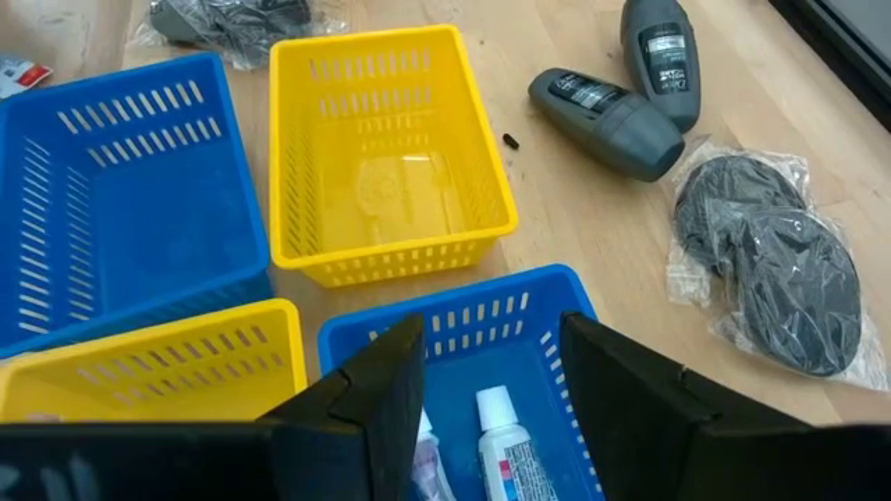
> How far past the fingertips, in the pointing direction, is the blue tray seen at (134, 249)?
That'd be 5.8 inches.
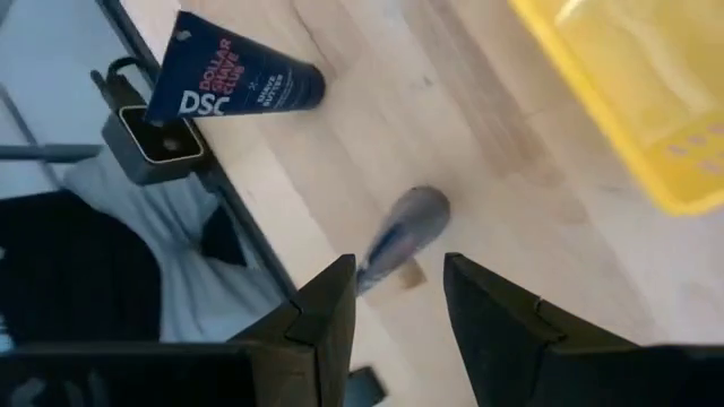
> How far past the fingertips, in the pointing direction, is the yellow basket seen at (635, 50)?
That'd be 3.0 inches.
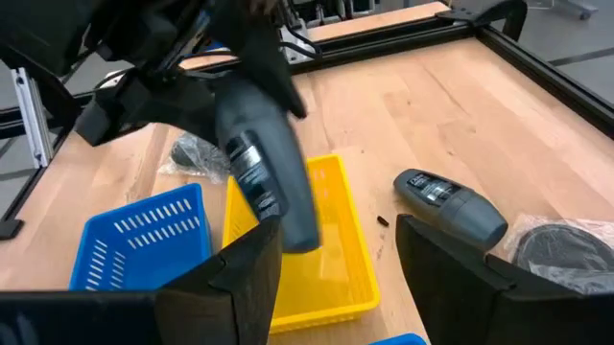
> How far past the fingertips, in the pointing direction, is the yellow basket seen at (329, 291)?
That'd be 4.9 inches.
